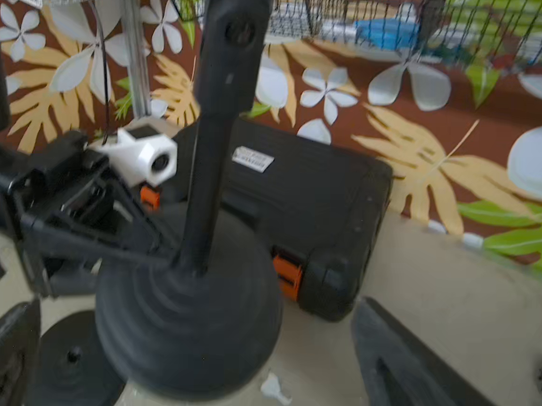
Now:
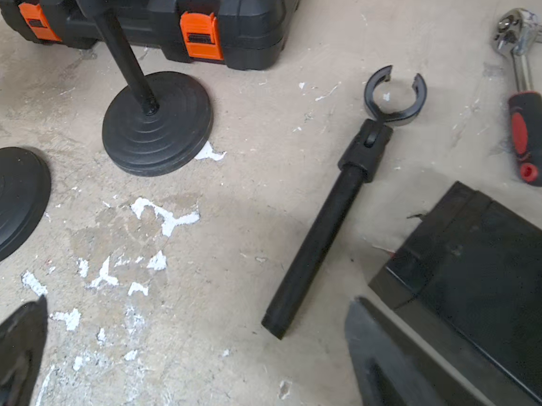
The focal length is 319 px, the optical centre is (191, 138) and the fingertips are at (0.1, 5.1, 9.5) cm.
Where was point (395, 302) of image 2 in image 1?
out of view
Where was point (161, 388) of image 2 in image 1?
out of view
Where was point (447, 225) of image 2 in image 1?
out of view
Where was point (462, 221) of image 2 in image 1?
out of view
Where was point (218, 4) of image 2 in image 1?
[307, 264]
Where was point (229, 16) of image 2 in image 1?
[314, 278]
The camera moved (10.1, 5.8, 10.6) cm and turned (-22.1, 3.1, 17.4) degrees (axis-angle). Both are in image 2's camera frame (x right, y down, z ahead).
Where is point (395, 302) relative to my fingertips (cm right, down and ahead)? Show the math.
Match in image 1: out of view, so can't triangulate
Estimated depth ≈ 18.3 cm
Right of the camera ≈ 11.7 cm
Down from the camera ≈ 8.9 cm
From the fingertips = (right, down, depth) - fingertips = (11.7, 8.9, 18.3) - (0.1, 5.1, 9.5) = (11.6, 3.8, 8.8) cm
Between the fingers? no
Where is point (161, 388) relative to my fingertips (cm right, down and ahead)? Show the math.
Match in image 1: out of view, so can't triangulate
Estimated depth ≈ 20.3 cm
Right of the camera ≈ -2.0 cm
Down from the camera ≈ 14.9 cm
From the fingertips = (right, down, depth) - fingertips = (-2.0, 14.9, 20.3) - (0.1, 5.1, 9.5) = (-2.1, 9.8, 10.8) cm
Between the fingers? no
